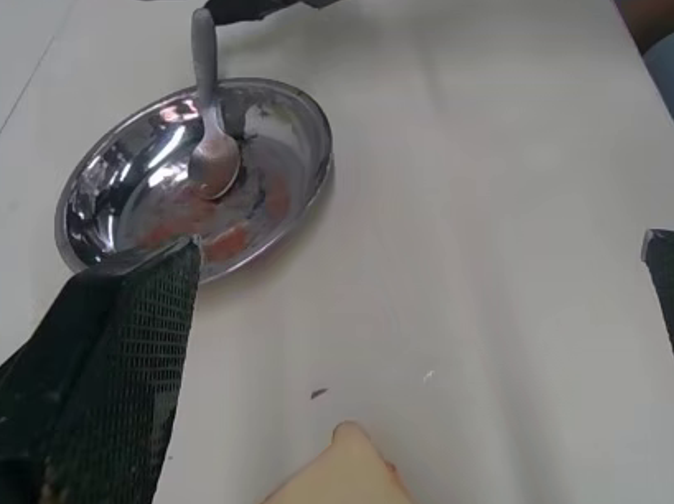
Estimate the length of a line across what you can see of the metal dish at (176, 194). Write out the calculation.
Physical size ≈ 13.5 cm
Endpoints: (61, 253), (326, 120)
Apparent size = √((326 - 61)² + (253 - 120)²) = 297 px
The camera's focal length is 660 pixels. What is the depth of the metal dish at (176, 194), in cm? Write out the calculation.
Distance from the camera = focal length · physical size / apparent size = 660 · 13.5 / 297 = 30.0 cm
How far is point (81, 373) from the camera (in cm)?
6.2
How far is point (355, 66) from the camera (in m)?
0.371
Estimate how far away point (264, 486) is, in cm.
22.3
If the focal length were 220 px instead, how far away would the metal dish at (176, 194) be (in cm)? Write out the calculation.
Distance from the camera = focal length · physical size / apparent size = 220 · 13.5 / 297 = 10.0 cm
